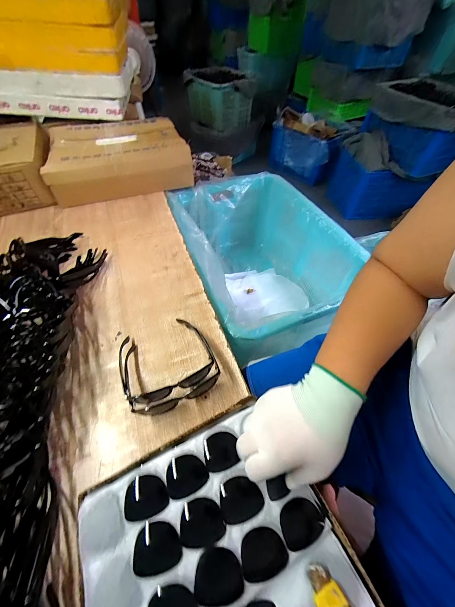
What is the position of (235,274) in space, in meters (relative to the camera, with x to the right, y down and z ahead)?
(0.037, -0.127, 1.061)

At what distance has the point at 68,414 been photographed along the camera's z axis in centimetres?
40.6

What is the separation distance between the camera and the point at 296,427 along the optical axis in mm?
258

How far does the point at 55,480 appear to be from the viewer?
1.150 ft

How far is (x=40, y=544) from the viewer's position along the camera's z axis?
308 mm

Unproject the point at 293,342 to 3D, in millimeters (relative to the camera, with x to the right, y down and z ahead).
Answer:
(181, 107, 660)

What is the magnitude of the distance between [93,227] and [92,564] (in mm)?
719

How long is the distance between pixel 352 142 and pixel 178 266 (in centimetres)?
231.4

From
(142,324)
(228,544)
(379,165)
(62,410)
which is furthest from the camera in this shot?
(379,165)

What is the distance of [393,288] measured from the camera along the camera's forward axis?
298 mm

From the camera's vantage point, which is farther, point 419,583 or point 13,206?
point 13,206

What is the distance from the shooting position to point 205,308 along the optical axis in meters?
0.536

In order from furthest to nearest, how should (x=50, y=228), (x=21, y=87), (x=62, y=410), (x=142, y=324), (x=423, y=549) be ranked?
(x=21, y=87) → (x=50, y=228) → (x=142, y=324) → (x=62, y=410) → (x=423, y=549)

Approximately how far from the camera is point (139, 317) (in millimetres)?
520

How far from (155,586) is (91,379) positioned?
0.992 ft

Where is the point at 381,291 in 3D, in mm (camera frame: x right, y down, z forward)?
(195, -15, 302)

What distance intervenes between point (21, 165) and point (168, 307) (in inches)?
24.03

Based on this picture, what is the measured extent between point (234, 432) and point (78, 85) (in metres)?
1.137

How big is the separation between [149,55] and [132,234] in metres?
1.922

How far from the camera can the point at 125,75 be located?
2.898 ft

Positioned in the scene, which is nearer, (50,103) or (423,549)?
(423,549)

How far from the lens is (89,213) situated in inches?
29.28
